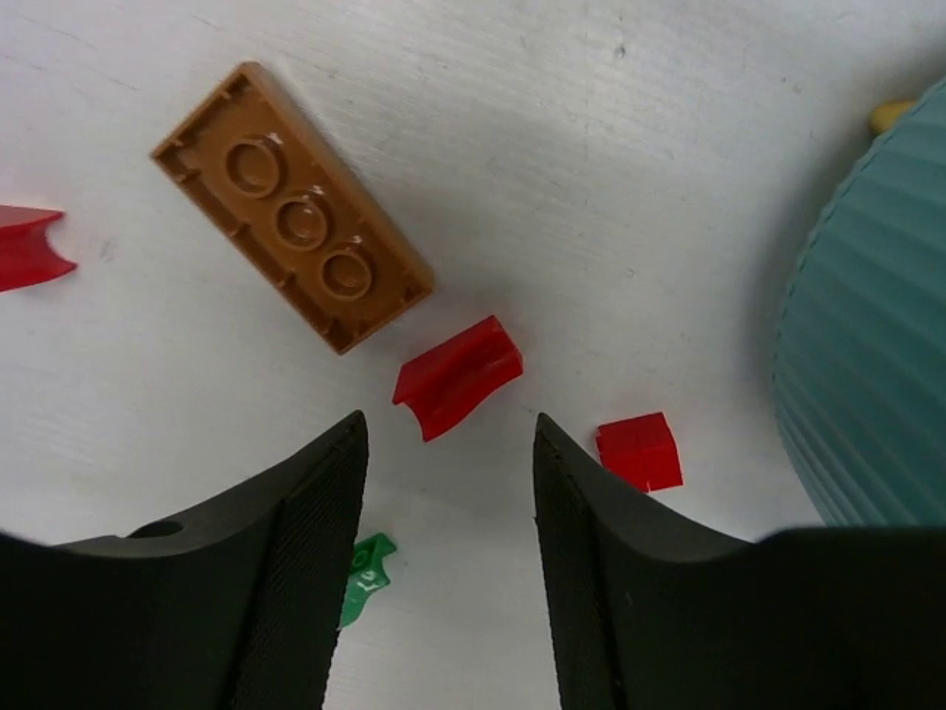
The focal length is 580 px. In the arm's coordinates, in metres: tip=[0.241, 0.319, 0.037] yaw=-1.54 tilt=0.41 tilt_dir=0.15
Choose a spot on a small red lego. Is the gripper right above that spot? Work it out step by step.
Small red lego: pixel (454, 376)
Where the gripper would land: (451, 411)
Gap right in the image ≈ 0.000 m
Gap up in the image ≈ 0.008 m
Image right, in the arm's axes = (cos(yaw), sin(yaw)) = (cos(-1.54), sin(-1.54)) = (0.031, -1.000)
Image up, in the arm's axes = (-sin(yaw), cos(yaw)) = (1.000, 0.031)
Move = gap right * image right + gap up * image up = 0.000 * (0.031, -1.000) + 0.008 * (1.000, 0.031) = (0.008, 0.000) m
Goal = tip + move = (0.241, 0.319) + (0.008, 0.000) = (0.249, 0.319) m
Distance to move = sqrt(0.008^2 + 0.000^2) = 0.008 m
Lined up (within 0.02 m)? 0.008 < 0.02, so yes
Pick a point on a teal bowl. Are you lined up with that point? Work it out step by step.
Teal bowl: pixel (859, 376)
Where the gripper would land: (451, 411)
Gap right in the image ≈ 0.077 m
Gap up in the image ≈ 0.035 m
Image right, in the arm's axes = (cos(yaw), sin(yaw)) = (cos(-1.54), sin(-1.54)) = (0.031, -1.000)
Image up, in the arm's axes = (-sin(yaw), cos(yaw)) = (1.000, 0.031)
Move = gap right * image right + gap up * image up = 0.077 * (0.031, -1.000) + 0.035 * (1.000, 0.031) = (0.037, -0.076) m
Goal = tip + move = (0.241, 0.319) + (0.037, -0.076) = (0.278, 0.243) m
Distance to move = sqrt(0.037^2 + (-0.076)^2) = 0.085 m
Lined up (within 0.02 m)? 0.085 >= 0.02, so no
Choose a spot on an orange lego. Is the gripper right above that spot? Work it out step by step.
Orange lego: pixel (244, 156)
Where the gripper would land: (451, 411)
Gap right in the image ≈ -0.048 m
Gap up in the image ≈ 0.065 m
Image right, in the arm's axes = (cos(yaw), sin(yaw)) = (cos(-1.54), sin(-1.54)) = (0.031, -1.000)
Image up, in the arm's axes = (-sin(yaw), cos(yaw)) = (1.000, 0.031)
Move = gap right * image right + gap up * image up = -0.048 * (0.031, -1.000) + 0.065 * (1.000, 0.031) = (0.064, 0.050) m
Goal = tip + move = (0.241, 0.319) + (0.064, 0.050) = (0.305, 0.369) m
Distance to move = sqrt(0.064^2 + 0.050^2) = 0.081 m
Lined up (within 0.02 m)? 0.081 >= 0.02, so no
